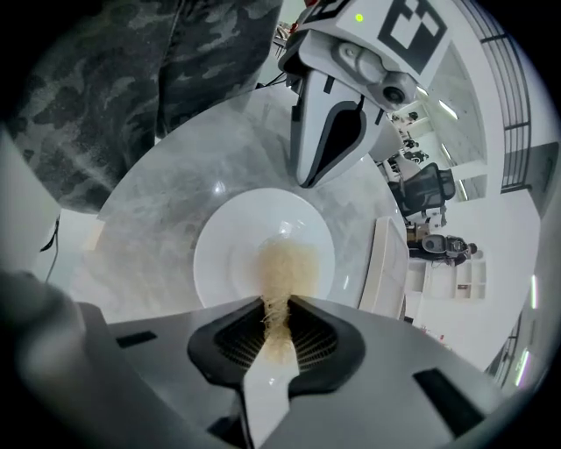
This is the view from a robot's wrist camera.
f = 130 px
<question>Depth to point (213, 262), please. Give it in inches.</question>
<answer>Its depth is about 4.1 in.</answer>
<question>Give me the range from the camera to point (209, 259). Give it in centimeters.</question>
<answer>Maybe 10.3 cm.</answer>
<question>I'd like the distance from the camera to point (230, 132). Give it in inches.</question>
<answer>I'd say 5.2 in.</answer>
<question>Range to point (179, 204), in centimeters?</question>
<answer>About 10.0 cm from the camera.</answer>
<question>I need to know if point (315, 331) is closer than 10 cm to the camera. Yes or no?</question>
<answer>Yes.</answer>
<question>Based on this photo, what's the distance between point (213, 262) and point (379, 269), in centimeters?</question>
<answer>Just about 25.7 cm.</answer>
